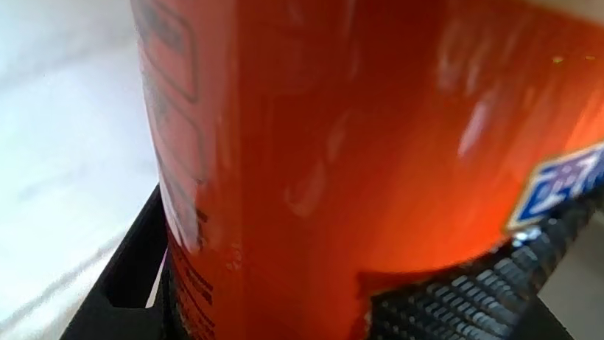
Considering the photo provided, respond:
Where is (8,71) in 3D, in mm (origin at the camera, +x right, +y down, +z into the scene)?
(-244, -82, 381)

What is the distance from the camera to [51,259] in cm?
50.7

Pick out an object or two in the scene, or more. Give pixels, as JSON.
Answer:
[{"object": "orange bottle", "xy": [343, 161]}]

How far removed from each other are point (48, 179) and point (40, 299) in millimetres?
165

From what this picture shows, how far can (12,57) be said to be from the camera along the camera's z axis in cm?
37.7

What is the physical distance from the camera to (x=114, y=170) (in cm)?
50.1

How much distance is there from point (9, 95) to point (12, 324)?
286 mm

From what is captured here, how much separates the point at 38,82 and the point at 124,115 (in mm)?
91

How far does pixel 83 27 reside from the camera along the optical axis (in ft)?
1.326

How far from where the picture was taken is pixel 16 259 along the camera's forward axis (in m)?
0.478

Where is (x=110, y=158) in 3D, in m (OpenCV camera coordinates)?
(-0.202, -0.012, 0.490)

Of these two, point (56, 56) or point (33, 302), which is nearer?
point (56, 56)

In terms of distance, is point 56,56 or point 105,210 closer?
point 56,56

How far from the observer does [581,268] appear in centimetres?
69.2

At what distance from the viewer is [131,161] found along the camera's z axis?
20.06 inches

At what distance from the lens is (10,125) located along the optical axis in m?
0.405

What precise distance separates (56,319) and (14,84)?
11.78 inches
